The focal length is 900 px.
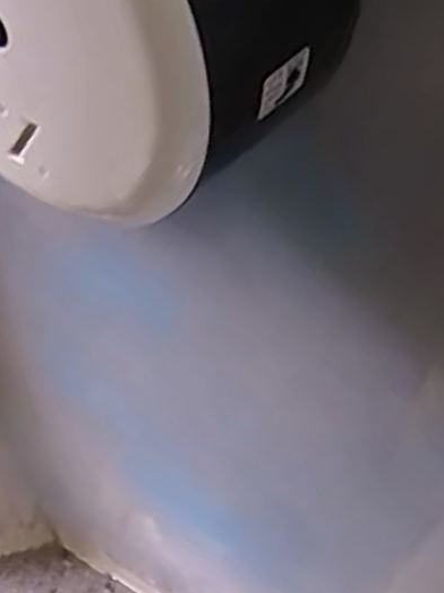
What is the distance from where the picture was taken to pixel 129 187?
1.216 ft

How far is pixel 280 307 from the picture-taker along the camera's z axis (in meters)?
0.587

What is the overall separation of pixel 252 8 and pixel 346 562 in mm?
437

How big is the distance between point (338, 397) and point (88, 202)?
0.820 feet

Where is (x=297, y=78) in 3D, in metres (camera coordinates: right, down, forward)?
(0.031, -0.086, 0.370)

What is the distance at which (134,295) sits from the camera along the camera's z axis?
0.706 meters

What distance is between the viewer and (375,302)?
1.650 feet

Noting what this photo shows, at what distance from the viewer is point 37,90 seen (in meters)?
0.367

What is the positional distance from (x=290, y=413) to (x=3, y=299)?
0.299 metres

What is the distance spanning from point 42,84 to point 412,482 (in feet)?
1.147

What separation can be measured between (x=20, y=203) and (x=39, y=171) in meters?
0.352

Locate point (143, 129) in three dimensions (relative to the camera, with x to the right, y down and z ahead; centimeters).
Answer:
(-2.7, -5.9, 34.2)

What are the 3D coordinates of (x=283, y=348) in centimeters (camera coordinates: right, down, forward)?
(4.2, 3.5, 60.4)

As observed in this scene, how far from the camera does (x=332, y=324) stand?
0.550 m

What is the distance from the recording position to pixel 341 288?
52.5cm

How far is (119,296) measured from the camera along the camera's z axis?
0.720 m

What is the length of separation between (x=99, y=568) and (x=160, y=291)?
556 mm

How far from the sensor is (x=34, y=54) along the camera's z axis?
0.355 meters
